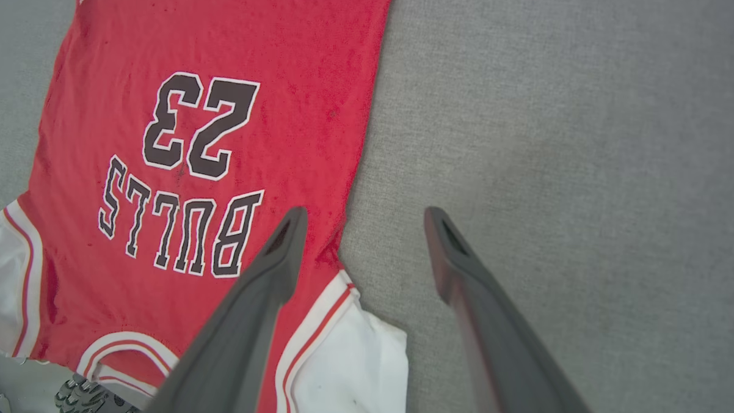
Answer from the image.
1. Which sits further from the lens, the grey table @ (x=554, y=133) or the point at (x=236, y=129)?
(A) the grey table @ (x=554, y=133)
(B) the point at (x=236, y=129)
(B) the point at (x=236, y=129)
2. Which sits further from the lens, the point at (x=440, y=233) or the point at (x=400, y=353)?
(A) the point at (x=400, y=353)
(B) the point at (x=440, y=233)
(A) the point at (x=400, y=353)
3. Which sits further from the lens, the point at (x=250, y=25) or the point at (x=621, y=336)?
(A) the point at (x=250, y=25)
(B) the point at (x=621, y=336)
(A) the point at (x=250, y=25)
